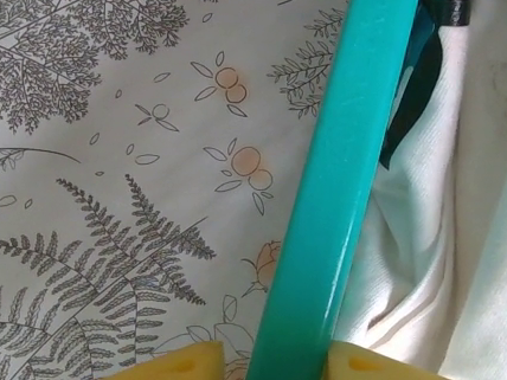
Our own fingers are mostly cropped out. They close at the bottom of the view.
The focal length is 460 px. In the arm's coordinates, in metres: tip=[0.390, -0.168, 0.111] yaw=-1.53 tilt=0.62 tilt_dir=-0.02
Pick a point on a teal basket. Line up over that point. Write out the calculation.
Teal basket: at (295, 334)
Spot straight below the gripper: (269, 362)
Error right in the image ≈ 0.004 m
Error up in the image ≈ 0.007 m
Image right, in the arm's axes = (cos(yaw), sin(yaw)) = (cos(-1.53), sin(-1.53)) = (0.041, -0.999)
Image up, in the arm's axes = (-sin(yaw), cos(yaw)) = (0.999, 0.041)
Move = error right · image right + error up · image up = 0.004 · (0.041, -0.999) + 0.007 · (0.999, 0.041) = (0.007, -0.004) m
Target = tip + move = (0.390, -0.168) + (0.007, -0.004) = (0.397, -0.172) m
Length of the move = √(0.007² + (-0.004)²) = 0.008 m
Lined up to begin with (within 0.02 m)? 0.008 < 0.02, so yes
